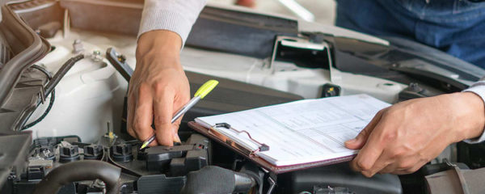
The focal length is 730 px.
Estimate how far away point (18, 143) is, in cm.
80.7
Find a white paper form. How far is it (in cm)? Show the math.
Location: (301, 127)
Edge pixels: (197, 122), (388, 104)
Apparent size = √((388 − 197)² + (122 − 104)²) = 192 px
Real size ≈ 27.5 cm
Depth = focal length × real size ÷ apparent size = 730 × 27.5 ÷ 192 = 104.6 cm
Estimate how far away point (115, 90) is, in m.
1.161
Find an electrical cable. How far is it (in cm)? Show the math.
Location: (53, 85)
Edge pixels: (24, 129), (79, 54)
Apparent size = √((79 − 24)² + (129 − 54)²) = 93 px
Real size ≈ 13.3 cm
Depth = focal length × real size ÷ apparent size = 730 × 13.3 ÷ 93 = 104.4 cm
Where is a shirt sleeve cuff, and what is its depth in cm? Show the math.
Location: (165, 23)
Edge pixels: (141, 19), (191, 27)
Apparent size = √((191 − 141)² + (27 − 19)²) = 51 px
Real size ≈ 8.2 cm
Depth = focal length × real size ÷ apparent size = 730 × 8.2 ÷ 51 = 117.4 cm
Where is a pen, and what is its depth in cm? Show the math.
Location: (188, 105)
Edge pixels: (140, 149), (216, 80)
Apparent size = √((216 − 140)² + (149 − 80)²) = 103 px
Real size ≈ 15.0 cm
Depth = focal length × real size ÷ apparent size = 730 × 15.0 ÷ 103 = 106.3 cm
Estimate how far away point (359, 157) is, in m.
0.968
